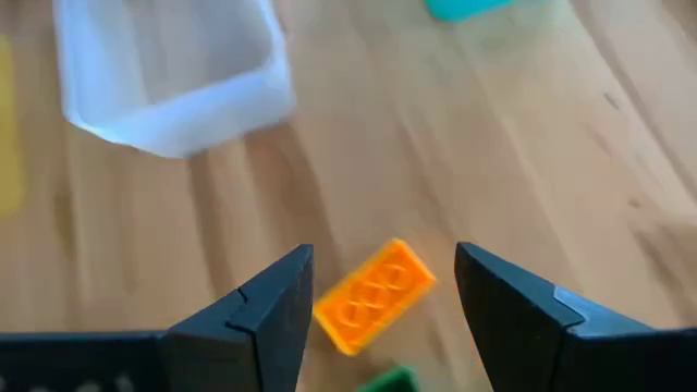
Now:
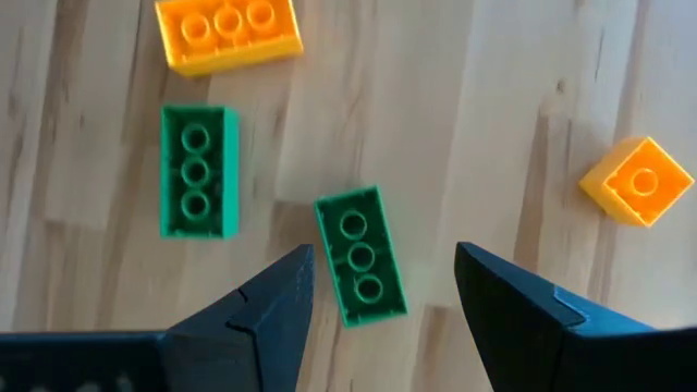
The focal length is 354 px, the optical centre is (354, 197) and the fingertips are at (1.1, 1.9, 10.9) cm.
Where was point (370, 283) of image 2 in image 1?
out of view
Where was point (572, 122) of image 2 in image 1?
[665, 226]
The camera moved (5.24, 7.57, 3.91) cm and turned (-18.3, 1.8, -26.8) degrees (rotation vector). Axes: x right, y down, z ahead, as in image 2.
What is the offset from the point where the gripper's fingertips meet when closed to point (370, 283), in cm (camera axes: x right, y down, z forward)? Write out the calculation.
Same point in image 1: out of view, so can't triangulate
Depth by eye: about 17.3 cm
Right of the camera = (x - centre x) * depth / focal length = (370 - 354) * 17.3 / 354 = 0.8 cm
Down from the camera = (y - centre y) * depth / focal length = (283 - 197) * 17.3 / 354 = 4.2 cm
From the fingertips = (right, down, depth) - fingertips = (0.8, 4.2, 17.3) - (1.1, 1.9, 10.9) = (-0.3, 2.3, 6.4) cm
Between the fingers? no
